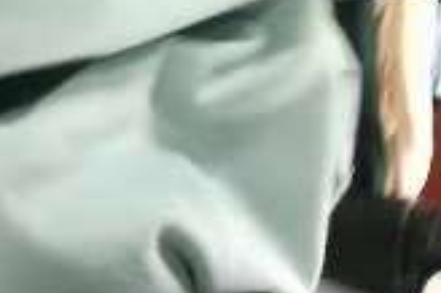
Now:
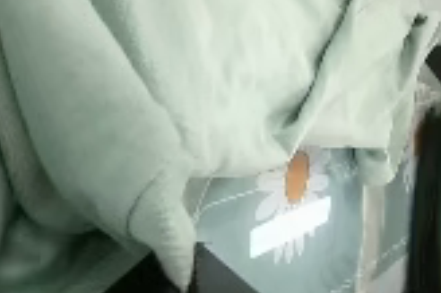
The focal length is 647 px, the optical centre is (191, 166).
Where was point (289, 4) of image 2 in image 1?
out of view
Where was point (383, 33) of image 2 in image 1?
out of view
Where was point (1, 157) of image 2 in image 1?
out of view
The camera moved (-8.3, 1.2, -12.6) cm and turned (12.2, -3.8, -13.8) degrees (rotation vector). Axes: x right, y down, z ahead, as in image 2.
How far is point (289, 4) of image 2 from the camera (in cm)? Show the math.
In image 1: out of view, so can't triangulate
Depth ≈ 36.2 cm
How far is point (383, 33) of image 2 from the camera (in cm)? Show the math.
In image 1: out of view, so can't triangulate
Depth ≈ 50.7 cm
